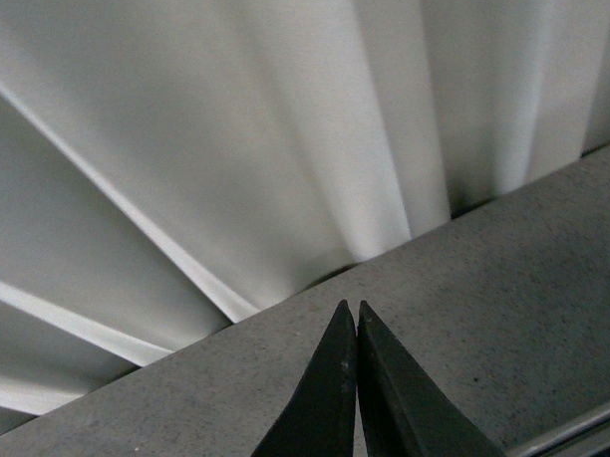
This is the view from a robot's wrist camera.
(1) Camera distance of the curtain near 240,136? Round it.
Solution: 33 centimetres
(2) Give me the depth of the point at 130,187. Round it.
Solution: 27 centimetres
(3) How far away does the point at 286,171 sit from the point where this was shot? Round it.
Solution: 38 centimetres
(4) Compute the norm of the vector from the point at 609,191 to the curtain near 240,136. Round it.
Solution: 38 centimetres
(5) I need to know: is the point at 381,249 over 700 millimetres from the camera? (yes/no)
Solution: no
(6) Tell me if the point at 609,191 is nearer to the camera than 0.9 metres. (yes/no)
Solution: yes
